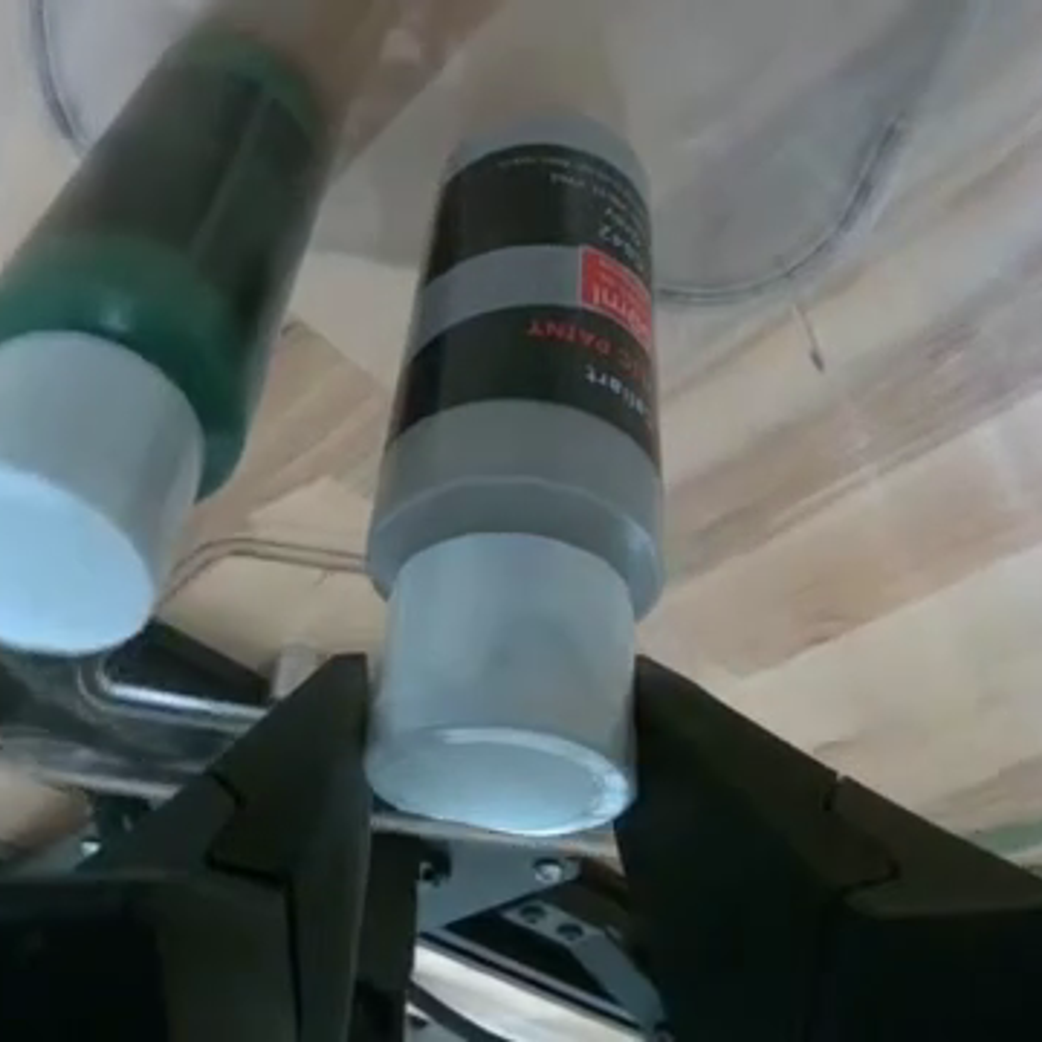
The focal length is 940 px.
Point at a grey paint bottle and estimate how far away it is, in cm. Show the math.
Location: (519, 505)
Edges: (383, 473), (658, 473)
Apparent span = 658 - 383 = 275 px
Real span ~ 3.1 cm
Depth = focal length * real span / apparent span = 940 * 3.1 / 275 = 10.6 cm
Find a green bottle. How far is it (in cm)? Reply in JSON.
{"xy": [120, 328], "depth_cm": 9.5}
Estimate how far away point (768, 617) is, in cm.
24.6
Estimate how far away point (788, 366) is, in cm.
19.0
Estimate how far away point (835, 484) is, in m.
0.21
